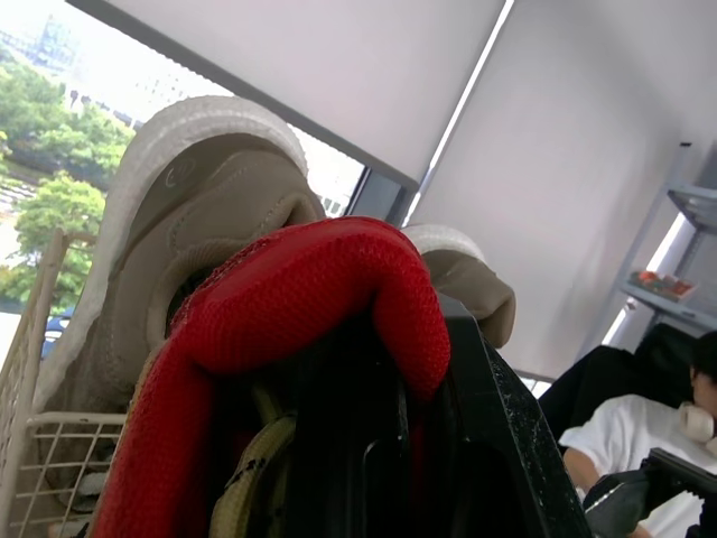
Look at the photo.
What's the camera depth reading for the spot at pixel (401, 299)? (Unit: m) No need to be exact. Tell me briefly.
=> Close to 0.06 m.
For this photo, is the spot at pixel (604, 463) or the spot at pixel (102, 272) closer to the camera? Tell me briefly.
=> The spot at pixel (102, 272), by the look of it.
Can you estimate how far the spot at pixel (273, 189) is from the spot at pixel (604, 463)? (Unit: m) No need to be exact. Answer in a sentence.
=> It's about 1.17 m.
